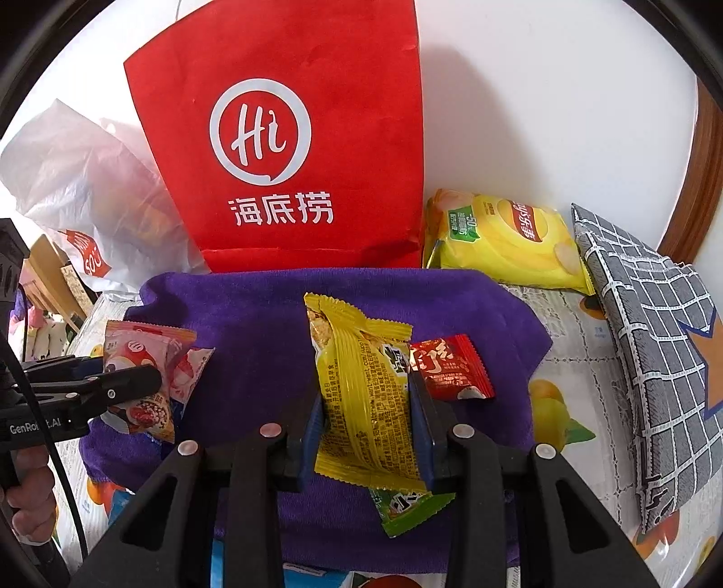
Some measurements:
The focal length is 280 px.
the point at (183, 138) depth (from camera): 152 mm.
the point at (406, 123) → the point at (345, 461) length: 177 mm.
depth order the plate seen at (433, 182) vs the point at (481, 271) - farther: No plate visible.
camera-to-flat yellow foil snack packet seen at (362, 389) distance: 98 mm.
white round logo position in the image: (289, 149)
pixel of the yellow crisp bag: (506, 244)
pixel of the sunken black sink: Can't see any sunken black sink.
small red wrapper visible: Yes.
